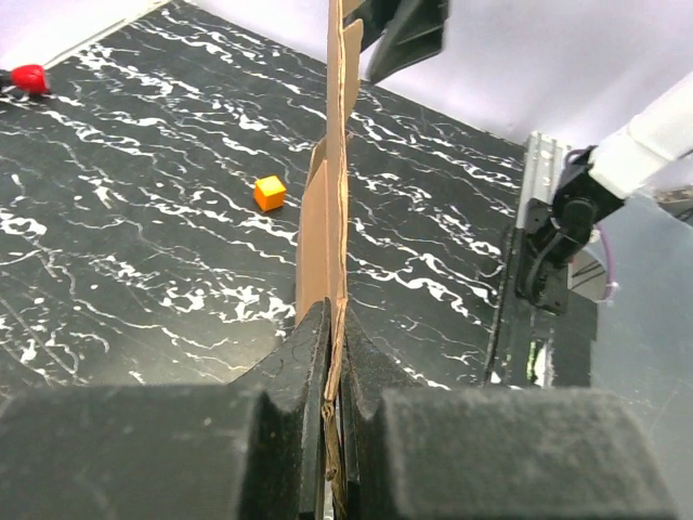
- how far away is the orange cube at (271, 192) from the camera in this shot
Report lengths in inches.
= 20.3
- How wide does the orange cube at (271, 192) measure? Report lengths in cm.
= 3.9
